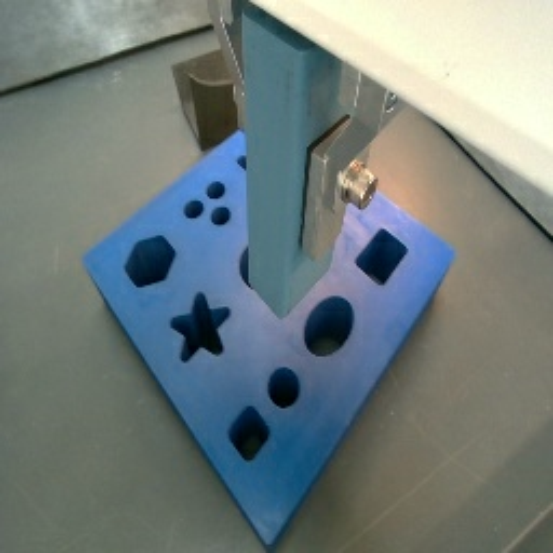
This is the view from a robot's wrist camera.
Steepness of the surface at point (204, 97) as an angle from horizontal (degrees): 90
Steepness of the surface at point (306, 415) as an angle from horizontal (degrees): 0
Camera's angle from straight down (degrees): 37
